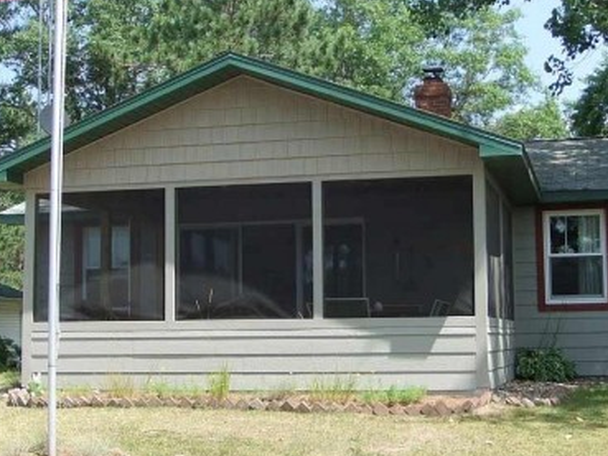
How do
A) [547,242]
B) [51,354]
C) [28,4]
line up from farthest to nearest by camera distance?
[28,4] → [547,242] → [51,354]

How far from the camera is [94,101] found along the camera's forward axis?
31.0 meters

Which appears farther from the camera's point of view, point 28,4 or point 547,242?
point 28,4

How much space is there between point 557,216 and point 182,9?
14969 mm

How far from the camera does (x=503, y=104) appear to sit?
45.3 meters

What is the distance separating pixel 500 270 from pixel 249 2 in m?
15.4

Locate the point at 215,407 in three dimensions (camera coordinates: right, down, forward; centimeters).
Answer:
(-99, 201, 1093)

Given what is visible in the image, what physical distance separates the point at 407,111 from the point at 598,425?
3.91 m

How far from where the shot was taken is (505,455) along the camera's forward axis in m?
8.29

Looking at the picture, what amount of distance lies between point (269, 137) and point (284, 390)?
3.03 meters

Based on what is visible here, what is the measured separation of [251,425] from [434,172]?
143 inches

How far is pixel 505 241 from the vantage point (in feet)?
43.8

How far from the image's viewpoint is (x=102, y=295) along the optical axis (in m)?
12.2

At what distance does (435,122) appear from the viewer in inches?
422

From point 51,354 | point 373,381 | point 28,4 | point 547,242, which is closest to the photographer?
point 51,354

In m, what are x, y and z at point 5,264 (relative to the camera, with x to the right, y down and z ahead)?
(-11.93, 1.45, 39.44)

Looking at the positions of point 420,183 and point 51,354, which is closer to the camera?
point 51,354

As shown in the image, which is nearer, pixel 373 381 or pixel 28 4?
pixel 373 381

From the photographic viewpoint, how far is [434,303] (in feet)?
36.9

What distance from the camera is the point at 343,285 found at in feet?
37.7

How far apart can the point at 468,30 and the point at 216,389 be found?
3877 cm

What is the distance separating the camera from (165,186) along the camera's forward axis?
1211 cm

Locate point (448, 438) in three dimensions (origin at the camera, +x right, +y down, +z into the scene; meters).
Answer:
(1.35, 1.96, 9.00)
